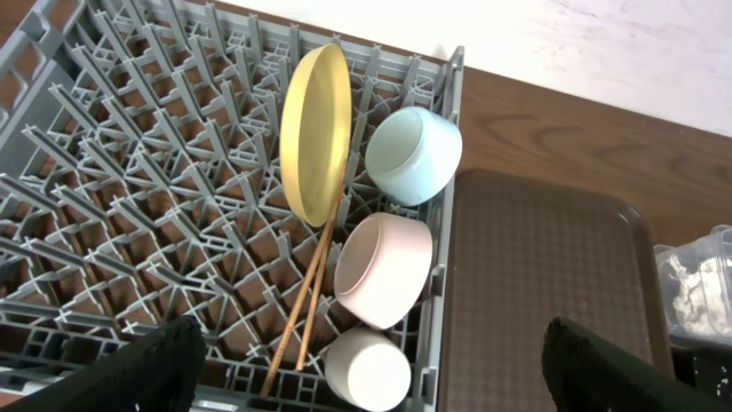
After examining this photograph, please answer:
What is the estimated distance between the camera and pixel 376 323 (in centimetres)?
34.7

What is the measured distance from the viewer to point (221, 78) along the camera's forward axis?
0.508 metres

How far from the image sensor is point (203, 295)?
40.6 centimetres

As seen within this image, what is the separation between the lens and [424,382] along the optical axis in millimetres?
344

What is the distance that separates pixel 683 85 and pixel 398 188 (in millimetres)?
504

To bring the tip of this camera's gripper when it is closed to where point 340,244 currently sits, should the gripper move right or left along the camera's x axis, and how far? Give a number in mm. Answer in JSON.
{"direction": "left", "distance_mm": 28}

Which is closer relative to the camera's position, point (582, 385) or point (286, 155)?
point (582, 385)

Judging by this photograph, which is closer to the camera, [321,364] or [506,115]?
[321,364]

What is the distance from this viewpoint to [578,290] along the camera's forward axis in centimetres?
48.8

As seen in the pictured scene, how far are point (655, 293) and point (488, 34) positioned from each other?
428 millimetres

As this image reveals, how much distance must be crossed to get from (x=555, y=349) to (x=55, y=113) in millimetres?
573

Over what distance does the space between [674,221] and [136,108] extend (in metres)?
0.778

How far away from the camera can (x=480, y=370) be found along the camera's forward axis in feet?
1.419

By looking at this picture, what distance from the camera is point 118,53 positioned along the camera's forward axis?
469 mm

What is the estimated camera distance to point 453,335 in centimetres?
44.2

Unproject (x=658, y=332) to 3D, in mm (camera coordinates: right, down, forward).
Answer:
(374, 162, 475)

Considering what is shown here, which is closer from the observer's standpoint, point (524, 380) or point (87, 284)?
point (87, 284)

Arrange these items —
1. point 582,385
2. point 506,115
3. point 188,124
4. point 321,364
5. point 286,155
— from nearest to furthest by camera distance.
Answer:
1. point 582,385
2. point 286,155
3. point 321,364
4. point 188,124
5. point 506,115

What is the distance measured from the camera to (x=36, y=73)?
1.364ft

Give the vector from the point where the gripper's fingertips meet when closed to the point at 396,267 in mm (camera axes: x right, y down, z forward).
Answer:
(25, 20, 235)

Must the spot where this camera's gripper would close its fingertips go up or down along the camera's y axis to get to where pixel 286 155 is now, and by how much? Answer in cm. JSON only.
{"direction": "up", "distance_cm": 7.6}

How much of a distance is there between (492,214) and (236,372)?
0.369 metres

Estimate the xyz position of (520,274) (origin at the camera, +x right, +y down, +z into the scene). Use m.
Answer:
(0.199, 0.088, 0.485)

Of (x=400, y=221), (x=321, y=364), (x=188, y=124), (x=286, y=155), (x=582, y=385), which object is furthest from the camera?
(x=188, y=124)

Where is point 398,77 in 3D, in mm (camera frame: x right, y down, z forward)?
(44, -190, 546)

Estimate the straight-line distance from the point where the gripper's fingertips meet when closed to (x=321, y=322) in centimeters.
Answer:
33.8

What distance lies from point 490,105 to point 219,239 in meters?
0.442
